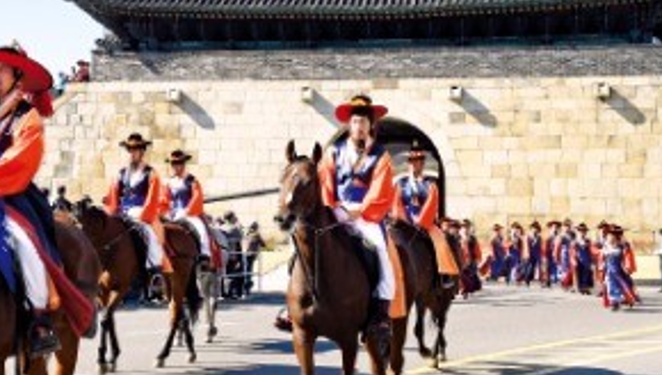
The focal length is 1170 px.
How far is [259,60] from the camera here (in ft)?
134

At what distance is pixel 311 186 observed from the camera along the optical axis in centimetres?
866

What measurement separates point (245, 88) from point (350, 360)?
106 feet

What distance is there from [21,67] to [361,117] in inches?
133

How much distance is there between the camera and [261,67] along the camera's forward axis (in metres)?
40.7

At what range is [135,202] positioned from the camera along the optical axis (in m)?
14.6

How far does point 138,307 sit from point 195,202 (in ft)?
28.6

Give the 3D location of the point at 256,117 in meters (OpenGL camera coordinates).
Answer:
(-2.57, 2.42, -40.45)

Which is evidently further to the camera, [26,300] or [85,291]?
[85,291]

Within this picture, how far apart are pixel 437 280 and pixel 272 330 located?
616 cm

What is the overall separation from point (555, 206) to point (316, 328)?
3203cm

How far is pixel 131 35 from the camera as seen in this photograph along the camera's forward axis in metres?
41.7

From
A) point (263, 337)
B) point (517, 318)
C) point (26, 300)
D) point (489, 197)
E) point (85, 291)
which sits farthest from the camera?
point (489, 197)

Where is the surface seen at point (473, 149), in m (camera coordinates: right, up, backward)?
(4.75, 1.27, -40.15)

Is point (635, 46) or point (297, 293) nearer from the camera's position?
point (297, 293)

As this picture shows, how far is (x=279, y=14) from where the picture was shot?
132 ft

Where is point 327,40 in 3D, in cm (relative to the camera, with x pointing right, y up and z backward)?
(-14, 523, -4172)

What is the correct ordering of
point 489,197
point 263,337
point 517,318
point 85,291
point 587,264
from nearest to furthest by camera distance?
point 85,291, point 263,337, point 517,318, point 587,264, point 489,197

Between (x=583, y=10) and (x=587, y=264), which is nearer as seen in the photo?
(x=587, y=264)

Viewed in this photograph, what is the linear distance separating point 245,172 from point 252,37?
5.13 meters

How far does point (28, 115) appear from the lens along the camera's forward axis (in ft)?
23.2

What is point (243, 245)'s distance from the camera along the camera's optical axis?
3041 centimetres

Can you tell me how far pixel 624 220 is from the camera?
39432 millimetres
